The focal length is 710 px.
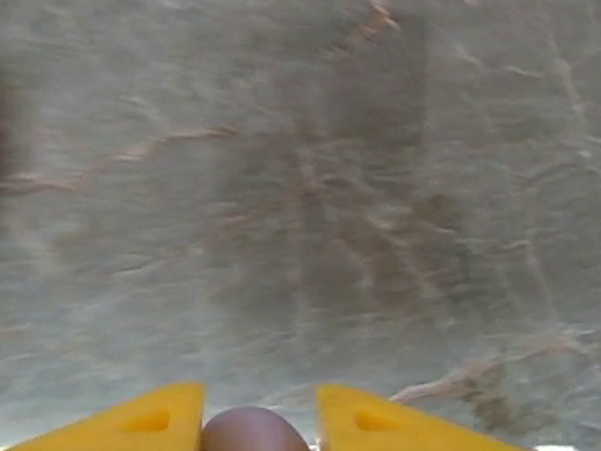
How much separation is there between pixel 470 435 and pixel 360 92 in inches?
2.41

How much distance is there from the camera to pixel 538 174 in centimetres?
12.1

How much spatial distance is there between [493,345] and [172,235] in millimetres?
60

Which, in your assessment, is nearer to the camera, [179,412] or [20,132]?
[179,412]

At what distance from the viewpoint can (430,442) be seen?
0.249 ft

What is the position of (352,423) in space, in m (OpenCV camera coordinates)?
(0.006, 0.022, 0.081)

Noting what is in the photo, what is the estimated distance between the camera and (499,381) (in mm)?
129

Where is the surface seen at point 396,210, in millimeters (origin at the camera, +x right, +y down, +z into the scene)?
(16, -3, 123)

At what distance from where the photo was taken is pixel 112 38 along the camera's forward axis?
0.392 ft

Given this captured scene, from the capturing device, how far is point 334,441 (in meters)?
0.077

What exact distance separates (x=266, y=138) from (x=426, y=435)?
61 millimetres

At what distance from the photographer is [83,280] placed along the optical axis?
0.423 ft

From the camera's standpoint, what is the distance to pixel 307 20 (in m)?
0.117

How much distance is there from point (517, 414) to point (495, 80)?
2.31 inches

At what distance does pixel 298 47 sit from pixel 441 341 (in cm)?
5.7

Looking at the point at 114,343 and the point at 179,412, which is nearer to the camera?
the point at 179,412

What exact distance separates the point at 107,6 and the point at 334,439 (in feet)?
0.270

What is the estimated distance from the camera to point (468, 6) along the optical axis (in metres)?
0.116

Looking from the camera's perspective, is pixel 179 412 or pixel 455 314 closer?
pixel 179 412

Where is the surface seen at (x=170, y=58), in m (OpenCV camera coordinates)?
(-0.023, -0.029, 0.120)

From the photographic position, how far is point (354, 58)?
0.118m
